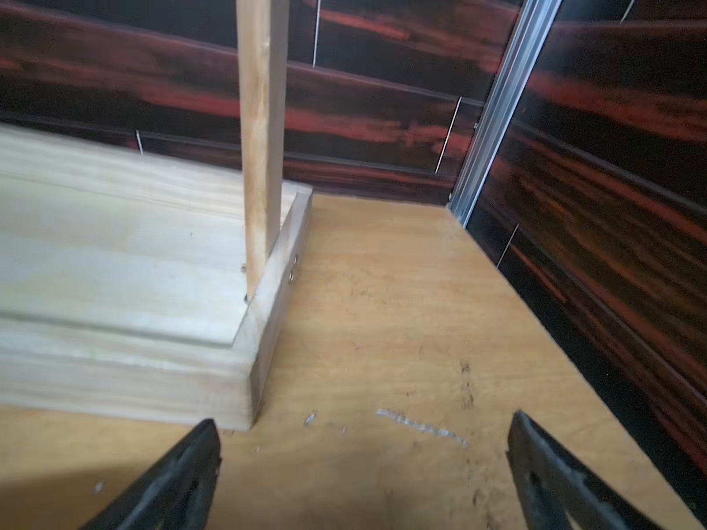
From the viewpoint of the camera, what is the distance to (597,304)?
0.32 meters

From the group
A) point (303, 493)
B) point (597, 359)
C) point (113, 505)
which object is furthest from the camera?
point (597, 359)

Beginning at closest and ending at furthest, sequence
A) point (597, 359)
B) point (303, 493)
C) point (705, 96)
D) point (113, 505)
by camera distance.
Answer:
point (113, 505)
point (303, 493)
point (705, 96)
point (597, 359)

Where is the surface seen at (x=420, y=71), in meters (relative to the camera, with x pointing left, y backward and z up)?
(-0.093, -0.412, 0.253)

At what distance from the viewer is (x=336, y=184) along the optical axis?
0.49 metres

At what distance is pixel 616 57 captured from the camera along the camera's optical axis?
0.32 meters

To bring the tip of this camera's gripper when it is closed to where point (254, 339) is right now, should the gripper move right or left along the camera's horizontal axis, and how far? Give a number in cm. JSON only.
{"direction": "left", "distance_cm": 5.9}

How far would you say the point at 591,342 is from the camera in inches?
12.69

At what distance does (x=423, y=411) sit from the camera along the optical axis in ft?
0.70

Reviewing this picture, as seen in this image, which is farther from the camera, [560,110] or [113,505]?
[560,110]

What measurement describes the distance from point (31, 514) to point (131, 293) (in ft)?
0.43

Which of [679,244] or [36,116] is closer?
[679,244]

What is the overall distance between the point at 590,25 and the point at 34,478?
600 mm

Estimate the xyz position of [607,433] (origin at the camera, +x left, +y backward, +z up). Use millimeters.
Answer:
(-198, -228, -123)

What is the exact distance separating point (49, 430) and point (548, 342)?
385mm

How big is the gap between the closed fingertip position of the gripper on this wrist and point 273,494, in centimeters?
10.3

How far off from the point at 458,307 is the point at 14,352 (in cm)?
32.8

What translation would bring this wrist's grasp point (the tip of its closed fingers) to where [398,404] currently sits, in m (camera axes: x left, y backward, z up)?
(-0.031, -0.120, -0.045)

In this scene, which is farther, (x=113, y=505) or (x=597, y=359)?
(x=597, y=359)

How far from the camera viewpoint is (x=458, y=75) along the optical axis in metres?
0.42

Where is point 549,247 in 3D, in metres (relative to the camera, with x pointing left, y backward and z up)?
(-0.257, -0.383, 0.021)

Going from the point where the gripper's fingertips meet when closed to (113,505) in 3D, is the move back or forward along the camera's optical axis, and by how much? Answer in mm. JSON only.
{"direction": "back", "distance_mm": 28}

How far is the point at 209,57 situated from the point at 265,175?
28.9cm

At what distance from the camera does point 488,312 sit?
1.042 feet

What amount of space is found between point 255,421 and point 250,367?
0.05m

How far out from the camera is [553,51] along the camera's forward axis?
1.276ft

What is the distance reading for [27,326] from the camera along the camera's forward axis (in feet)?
0.51
